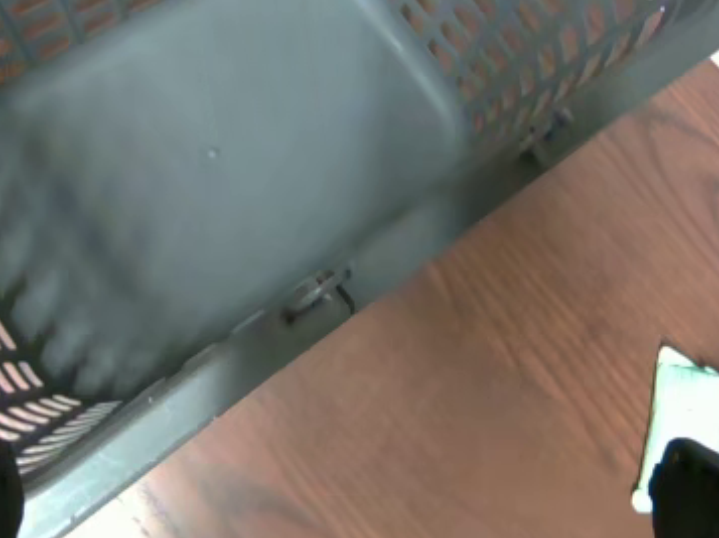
sideways move needed to align with the grey basket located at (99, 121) in millimetres? No need to be exact. Say it as you would aloud.
Answer:
One hundred seventy-four millimetres left
Find the distance between the grey basket and the camera. [millimetres] No need to be exact. Say it as you would aloud.
Answer:
Four hundred ninety millimetres
